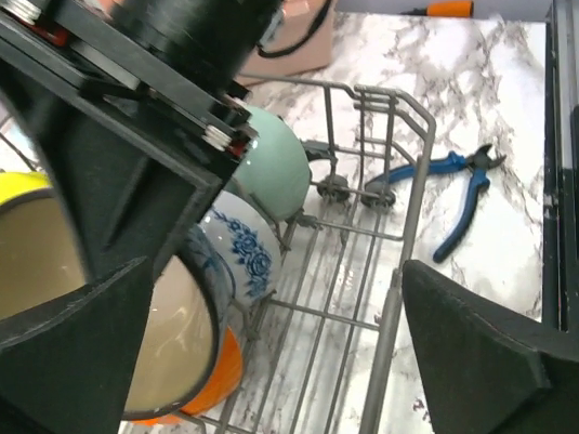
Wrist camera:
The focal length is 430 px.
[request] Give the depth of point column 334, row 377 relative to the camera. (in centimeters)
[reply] ~37.5 cm
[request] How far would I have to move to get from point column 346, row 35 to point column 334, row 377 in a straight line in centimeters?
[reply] ~46.9 cm
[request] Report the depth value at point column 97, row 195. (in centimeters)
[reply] ~15.8 cm
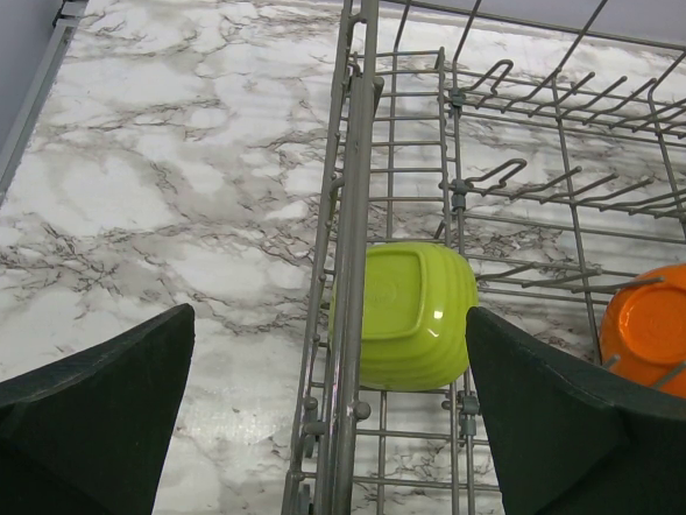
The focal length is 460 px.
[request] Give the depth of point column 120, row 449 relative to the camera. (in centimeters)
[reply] ~10.2 cm
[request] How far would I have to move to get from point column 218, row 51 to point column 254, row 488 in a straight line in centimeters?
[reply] ~43.5 cm
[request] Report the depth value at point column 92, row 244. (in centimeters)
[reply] ~38.6 cm
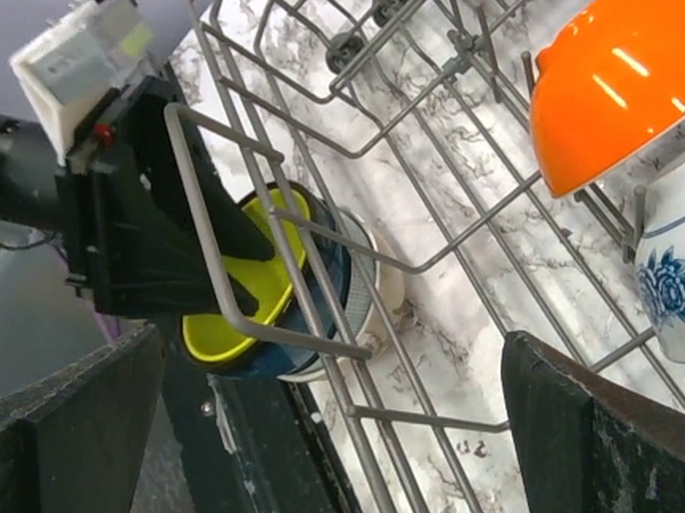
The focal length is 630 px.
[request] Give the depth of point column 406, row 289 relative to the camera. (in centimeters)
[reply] ~43.3 cm
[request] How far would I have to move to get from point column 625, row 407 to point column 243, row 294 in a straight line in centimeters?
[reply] ~27.8 cm
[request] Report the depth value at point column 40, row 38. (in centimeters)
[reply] ~26.2 cm
